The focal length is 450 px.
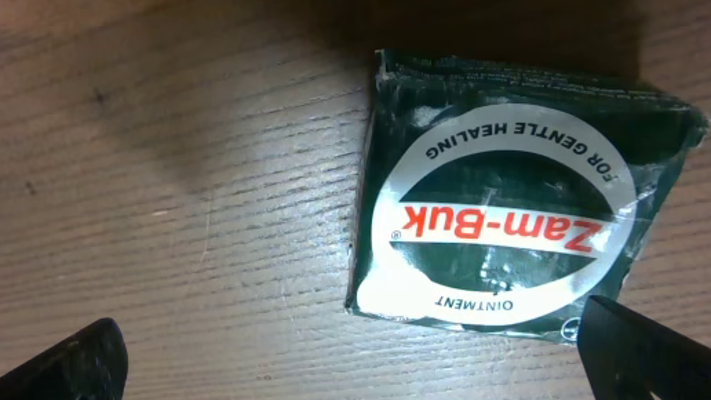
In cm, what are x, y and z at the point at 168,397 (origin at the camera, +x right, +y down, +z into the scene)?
(-6.8, 7.2, 16.1)

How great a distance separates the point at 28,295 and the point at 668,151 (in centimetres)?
18.1

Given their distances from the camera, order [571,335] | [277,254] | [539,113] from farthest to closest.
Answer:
1. [277,254]
2. [571,335]
3. [539,113]

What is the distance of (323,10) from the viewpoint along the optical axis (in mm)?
101

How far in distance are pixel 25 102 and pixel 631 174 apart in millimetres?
145

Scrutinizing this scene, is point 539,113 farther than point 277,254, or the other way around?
point 277,254

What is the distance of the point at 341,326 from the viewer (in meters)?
0.143

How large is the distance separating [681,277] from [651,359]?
0.069 meters

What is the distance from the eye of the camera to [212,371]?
154 mm

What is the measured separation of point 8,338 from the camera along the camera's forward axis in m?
0.152

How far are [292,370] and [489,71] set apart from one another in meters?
0.115

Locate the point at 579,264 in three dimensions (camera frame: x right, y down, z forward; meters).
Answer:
(0.050, 0.014, 0.102)

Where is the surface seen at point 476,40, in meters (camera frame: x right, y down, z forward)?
(0.028, -0.037, 0.103)

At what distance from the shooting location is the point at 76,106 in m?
0.113

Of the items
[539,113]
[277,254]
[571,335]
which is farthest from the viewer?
[277,254]

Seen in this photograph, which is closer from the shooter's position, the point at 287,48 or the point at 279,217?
the point at 287,48

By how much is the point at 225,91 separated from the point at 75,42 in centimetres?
3.9

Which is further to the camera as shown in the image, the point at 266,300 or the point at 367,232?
the point at 266,300

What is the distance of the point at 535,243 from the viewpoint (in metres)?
0.100

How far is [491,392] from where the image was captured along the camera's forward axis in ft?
0.503

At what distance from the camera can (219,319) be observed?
14.4 cm

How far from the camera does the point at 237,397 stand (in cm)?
16.0

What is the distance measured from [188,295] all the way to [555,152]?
0.369 ft
